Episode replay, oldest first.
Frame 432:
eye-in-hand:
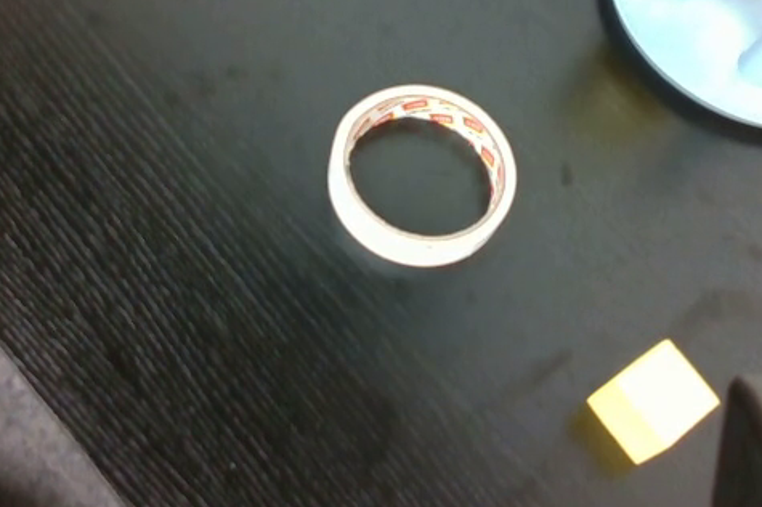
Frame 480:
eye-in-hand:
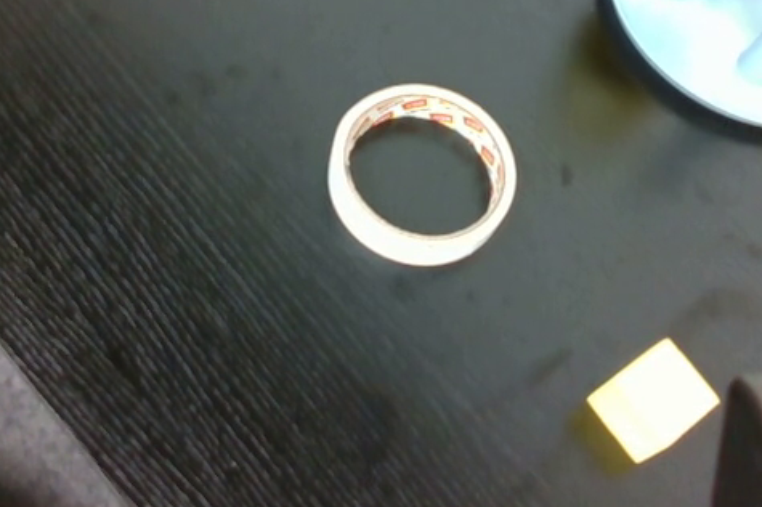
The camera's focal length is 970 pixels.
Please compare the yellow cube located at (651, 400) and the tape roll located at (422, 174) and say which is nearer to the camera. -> That would be the yellow cube.
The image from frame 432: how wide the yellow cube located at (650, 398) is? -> I'd say 2 in.
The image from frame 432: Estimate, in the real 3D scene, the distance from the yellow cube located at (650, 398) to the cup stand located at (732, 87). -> Around 9 in.
